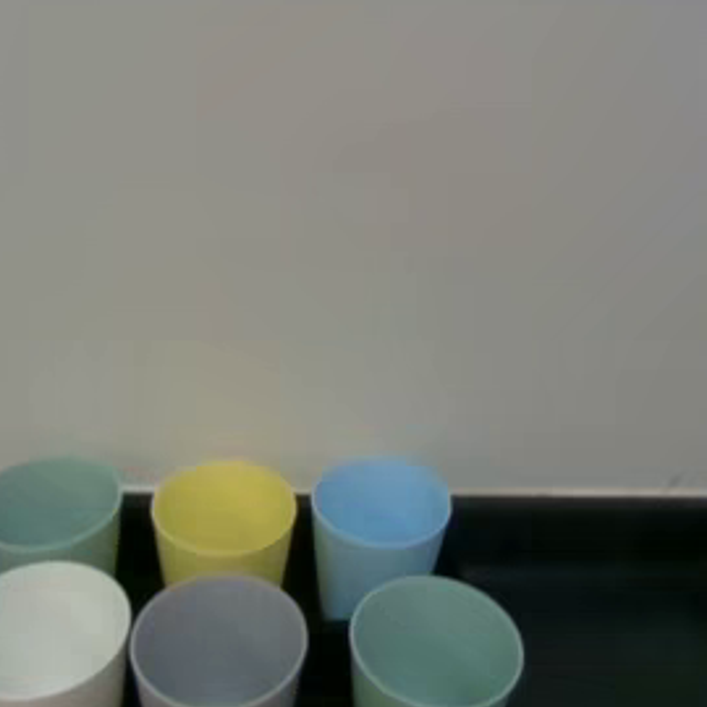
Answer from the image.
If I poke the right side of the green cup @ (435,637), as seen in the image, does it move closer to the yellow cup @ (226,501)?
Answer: yes
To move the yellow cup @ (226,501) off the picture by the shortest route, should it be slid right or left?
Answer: left
